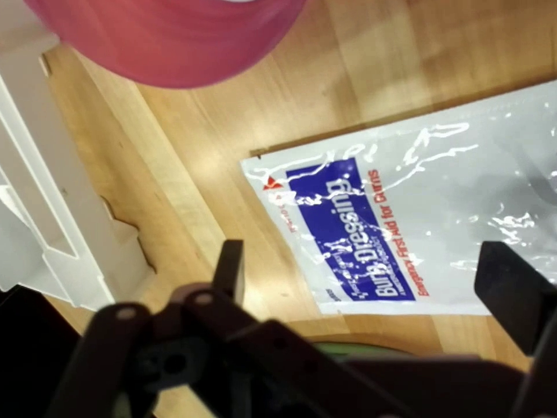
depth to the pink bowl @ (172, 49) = 15.9 cm
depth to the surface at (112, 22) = 16.1 cm
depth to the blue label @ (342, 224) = 20.1 cm
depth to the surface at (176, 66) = 15.4 cm
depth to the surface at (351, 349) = 26.2 cm
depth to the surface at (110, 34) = 15.9 cm
